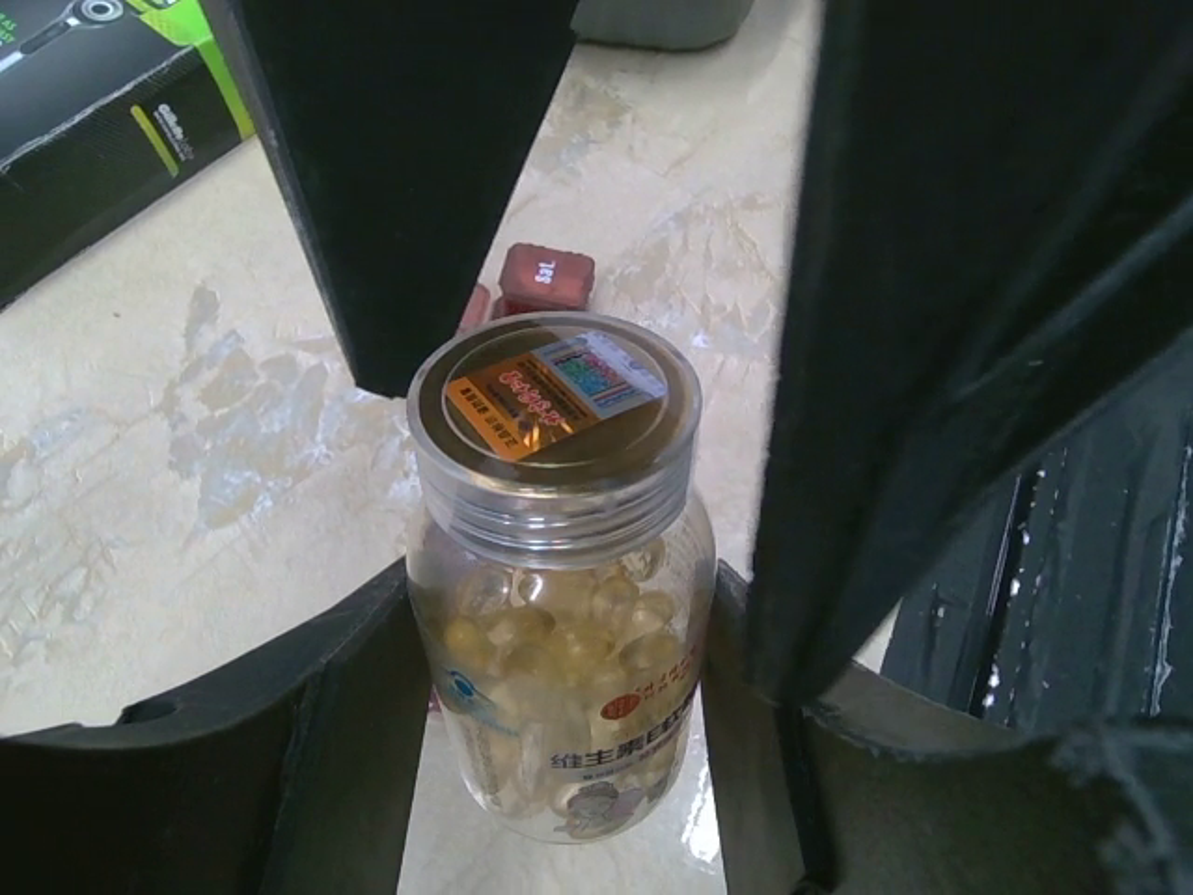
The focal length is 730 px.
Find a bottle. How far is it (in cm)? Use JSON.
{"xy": [562, 560], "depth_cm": 9.5}
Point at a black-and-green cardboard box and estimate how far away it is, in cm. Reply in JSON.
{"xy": [122, 103], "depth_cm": 30.1}
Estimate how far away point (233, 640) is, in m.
0.271
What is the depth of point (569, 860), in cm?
25.2
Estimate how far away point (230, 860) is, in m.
0.068
